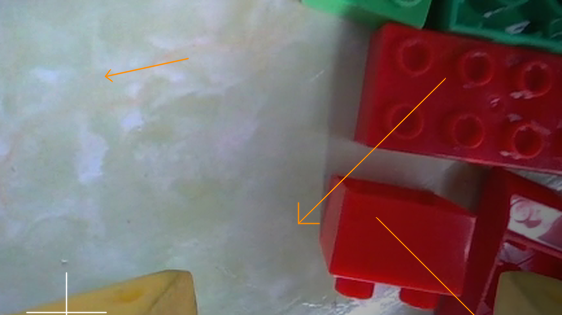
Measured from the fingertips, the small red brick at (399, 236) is 30 millimetres away.
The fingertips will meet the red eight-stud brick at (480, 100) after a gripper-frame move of 34 millimetres right, 11 millimetres up and 46 millimetres forward.
